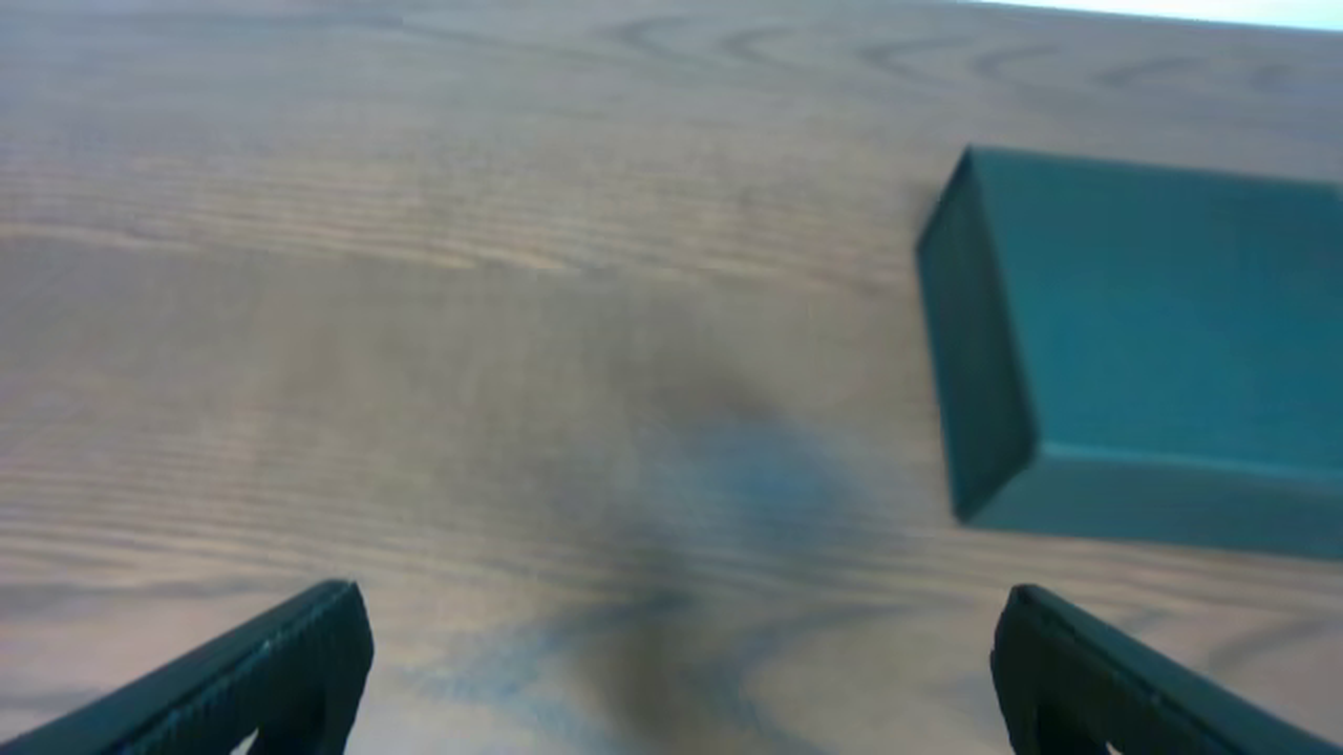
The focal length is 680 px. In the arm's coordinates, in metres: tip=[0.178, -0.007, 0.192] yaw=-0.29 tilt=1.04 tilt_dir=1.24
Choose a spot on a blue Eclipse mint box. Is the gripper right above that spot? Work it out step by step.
Blue Eclipse mint box: pixel (1130, 282)
Going straight down, the gripper lands at: (632, 752)
Error right in the picture: about 0.212 m
Error up in the picture: about 0.179 m
Picture right, in the arm's axes = (cos(yaw), sin(yaw)) = (cos(-0.29), sin(-0.29)) = (0.958, -0.286)
Picture up, in the arm's axes = (-sin(yaw), cos(yaw)) = (0.286, 0.958)
Move = error right * picture right + error up * picture up = 0.212 * (0.958, -0.286) + 0.179 * (0.286, 0.958) = (0.254, 0.111) m
Goal = tip + move = (0.178, -0.007) + (0.254, 0.111) = (0.432, 0.104) m
Length of the move = sqrt(0.254^2 + 0.111^2) = 0.277 m
Lined up (within 0.02 m)? 0.277 >= 0.02, so no
